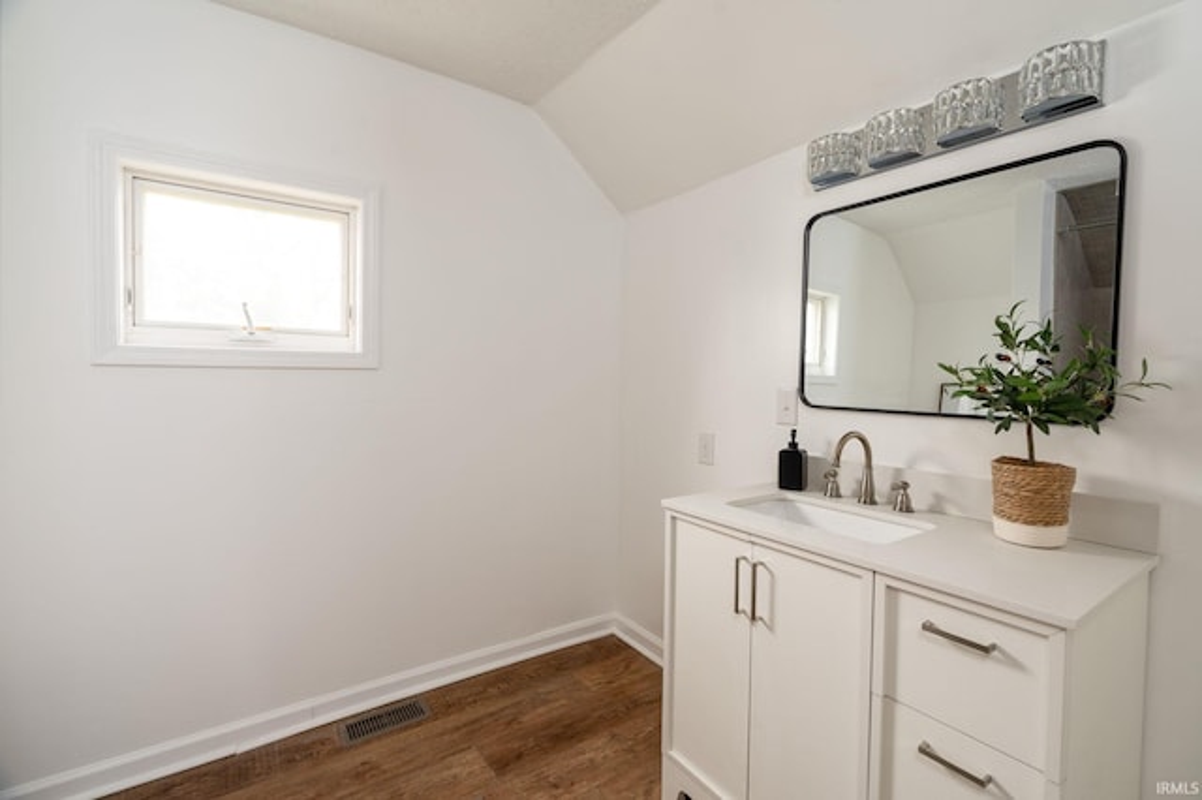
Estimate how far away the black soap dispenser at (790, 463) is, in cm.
175.3
